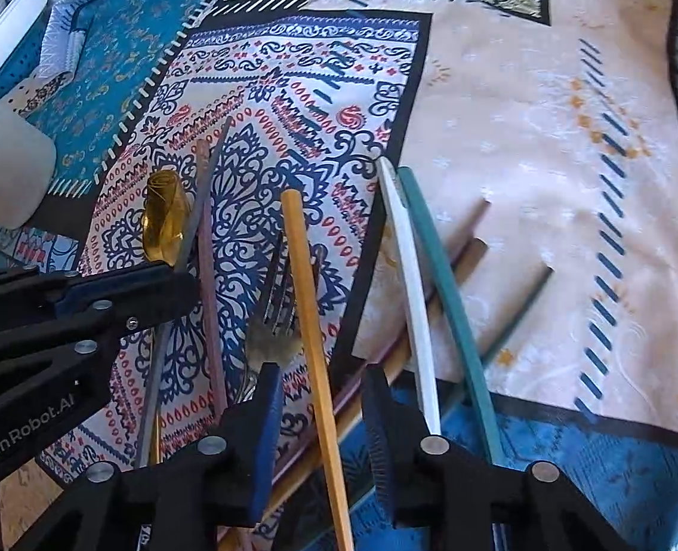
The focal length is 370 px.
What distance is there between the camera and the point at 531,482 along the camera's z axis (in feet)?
0.21

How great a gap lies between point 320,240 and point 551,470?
122 mm

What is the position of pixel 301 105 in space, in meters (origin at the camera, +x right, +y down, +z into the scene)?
(-0.018, -0.089, 0.177)

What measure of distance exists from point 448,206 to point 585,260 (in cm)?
6.4

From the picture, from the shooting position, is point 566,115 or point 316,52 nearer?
point 566,115

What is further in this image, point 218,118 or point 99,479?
point 218,118

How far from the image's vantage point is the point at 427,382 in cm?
12.3

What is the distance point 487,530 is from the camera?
0.05 m

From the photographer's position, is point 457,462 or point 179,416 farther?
point 179,416

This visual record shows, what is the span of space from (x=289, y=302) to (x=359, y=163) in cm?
6.8

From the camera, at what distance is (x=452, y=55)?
165mm

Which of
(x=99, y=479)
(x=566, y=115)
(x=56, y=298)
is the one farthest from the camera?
(x=566, y=115)

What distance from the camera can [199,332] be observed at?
157 mm

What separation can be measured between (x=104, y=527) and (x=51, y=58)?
0.40 metres

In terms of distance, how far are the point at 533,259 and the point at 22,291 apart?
20.3cm

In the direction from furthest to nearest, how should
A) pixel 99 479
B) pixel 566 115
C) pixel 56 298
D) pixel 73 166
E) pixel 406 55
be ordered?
pixel 73 166 > pixel 406 55 > pixel 566 115 > pixel 56 298 > pixel 99 479

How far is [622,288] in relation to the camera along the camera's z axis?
0.404 feet

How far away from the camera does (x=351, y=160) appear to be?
0.16 metres

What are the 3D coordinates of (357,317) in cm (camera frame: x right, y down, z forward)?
(0.7, 1.7, 14.4)

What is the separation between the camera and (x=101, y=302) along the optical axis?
10.7cm

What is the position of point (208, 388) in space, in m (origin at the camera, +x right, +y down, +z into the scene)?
(-0.057, 0.050, 0.150)

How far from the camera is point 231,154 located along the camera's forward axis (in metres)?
0.18

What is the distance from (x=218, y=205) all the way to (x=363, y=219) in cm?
7.2
